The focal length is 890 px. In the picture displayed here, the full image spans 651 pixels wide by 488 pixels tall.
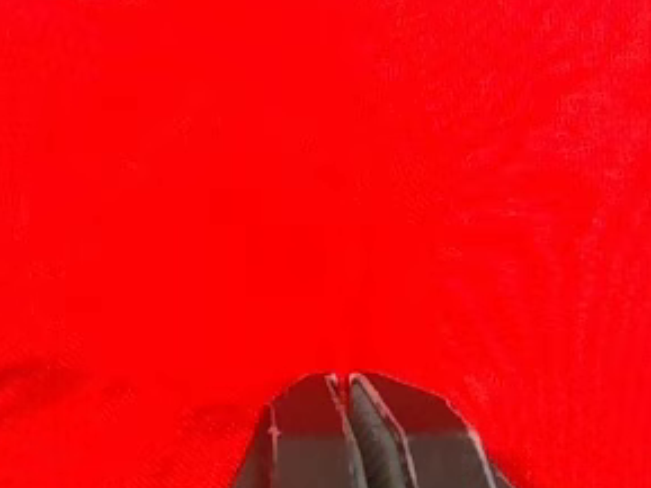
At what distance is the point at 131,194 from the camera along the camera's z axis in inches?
4.44

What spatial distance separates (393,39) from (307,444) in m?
0.086

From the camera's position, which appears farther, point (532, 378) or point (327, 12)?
point (327, 12)

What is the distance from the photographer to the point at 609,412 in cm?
10.1

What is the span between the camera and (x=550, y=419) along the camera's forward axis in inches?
3.90

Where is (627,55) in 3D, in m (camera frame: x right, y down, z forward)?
(0.046, -0.029, 0.144)

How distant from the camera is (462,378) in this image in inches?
4.03

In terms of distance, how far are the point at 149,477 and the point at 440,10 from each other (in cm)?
9.2

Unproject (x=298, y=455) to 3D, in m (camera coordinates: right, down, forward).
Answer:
(-0.002, 0.017, 0.070)

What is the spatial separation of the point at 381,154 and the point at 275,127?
0.050ft

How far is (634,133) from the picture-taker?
0.131 metres

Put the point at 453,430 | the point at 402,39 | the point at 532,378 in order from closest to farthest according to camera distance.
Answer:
the point at 453,430
the point at 532,378
the point at 402,39

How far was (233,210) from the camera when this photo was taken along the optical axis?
0.375ft

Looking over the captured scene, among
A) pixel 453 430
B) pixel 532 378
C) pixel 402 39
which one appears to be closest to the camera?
pixel 453 430

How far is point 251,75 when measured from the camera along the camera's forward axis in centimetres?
13.1

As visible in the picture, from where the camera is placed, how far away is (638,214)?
121 mm

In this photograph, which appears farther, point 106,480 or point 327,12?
point 327,12

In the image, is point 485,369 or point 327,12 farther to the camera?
point 327,12

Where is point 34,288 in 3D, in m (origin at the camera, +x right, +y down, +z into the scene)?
(-0.034, 0.005, 0.101)

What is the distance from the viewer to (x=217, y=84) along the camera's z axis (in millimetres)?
128

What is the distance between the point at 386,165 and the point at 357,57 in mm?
22

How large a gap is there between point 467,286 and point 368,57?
0.145 feet

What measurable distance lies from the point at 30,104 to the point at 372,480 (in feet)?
0.237
